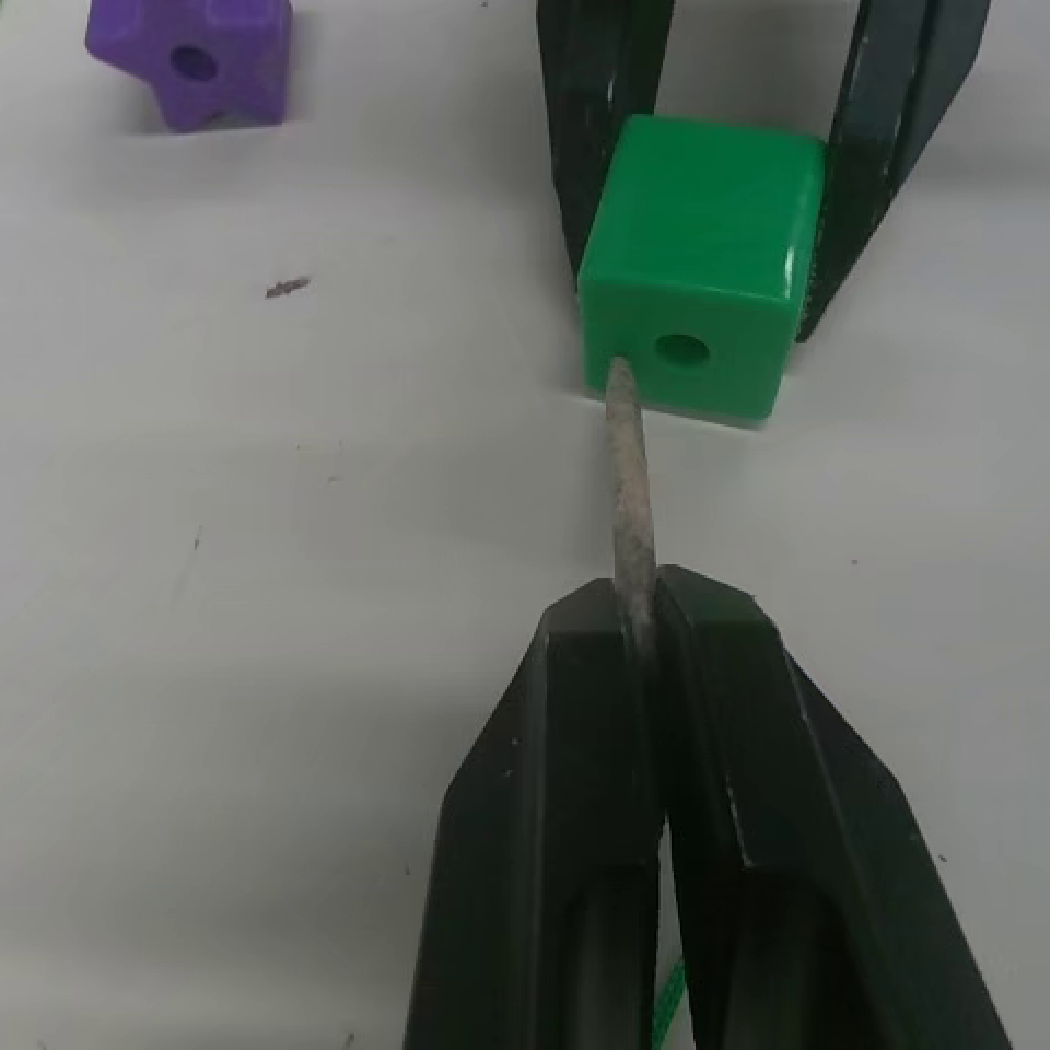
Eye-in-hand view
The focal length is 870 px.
If the green block at (696, 267) tows the purple plastic block at (215, 55) behind it, which way is the pair heading in the image, left or right? Answer: right
If this photo were mirrored horizontally, which would appear on the right, the purple plastic block at (215, 55) or the green block at (696, 267)? Answer: the purple plastic block
